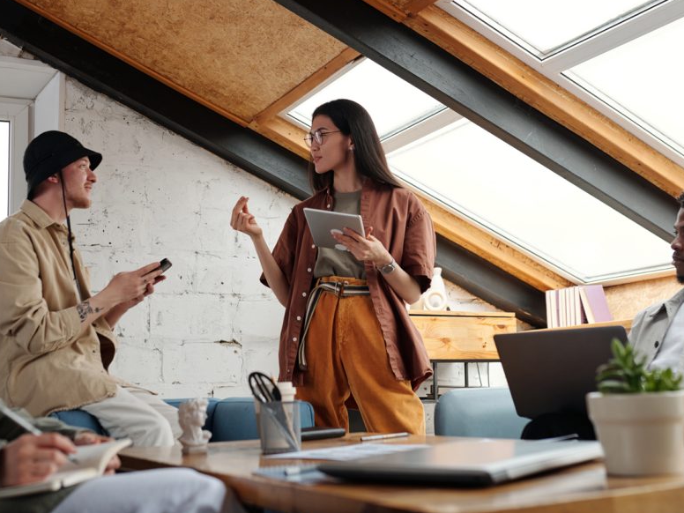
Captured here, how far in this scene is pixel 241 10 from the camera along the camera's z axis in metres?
3.32

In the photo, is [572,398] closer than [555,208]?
Yes

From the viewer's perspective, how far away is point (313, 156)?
268 cm

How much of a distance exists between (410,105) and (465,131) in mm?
267

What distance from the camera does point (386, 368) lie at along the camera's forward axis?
2.48 metres

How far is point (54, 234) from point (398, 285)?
3.45 ft

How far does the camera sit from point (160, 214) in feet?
13.4

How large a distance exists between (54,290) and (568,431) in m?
1.49

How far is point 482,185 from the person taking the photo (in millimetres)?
4019

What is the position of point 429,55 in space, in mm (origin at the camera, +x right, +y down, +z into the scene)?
(314, -724, 3048)

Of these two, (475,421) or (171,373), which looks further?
(171,373)

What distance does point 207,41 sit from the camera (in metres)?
3.58

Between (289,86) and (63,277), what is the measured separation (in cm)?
159

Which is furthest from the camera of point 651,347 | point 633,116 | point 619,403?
point 633,116

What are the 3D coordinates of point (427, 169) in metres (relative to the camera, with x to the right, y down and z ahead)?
(0.41, -0.42, 4.08)

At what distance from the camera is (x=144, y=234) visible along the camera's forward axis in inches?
158

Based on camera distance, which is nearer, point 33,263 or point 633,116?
point 33,263

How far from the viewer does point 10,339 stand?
7.60ft

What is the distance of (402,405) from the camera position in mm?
2481

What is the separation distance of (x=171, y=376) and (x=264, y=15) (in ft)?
5.70

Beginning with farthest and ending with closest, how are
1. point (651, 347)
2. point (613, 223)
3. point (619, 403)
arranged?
point (613, 223), point (651, 347), point (619, 403)

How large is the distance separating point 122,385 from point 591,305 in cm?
245

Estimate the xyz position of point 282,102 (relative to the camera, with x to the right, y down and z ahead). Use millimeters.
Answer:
(-270, -698, 3814)
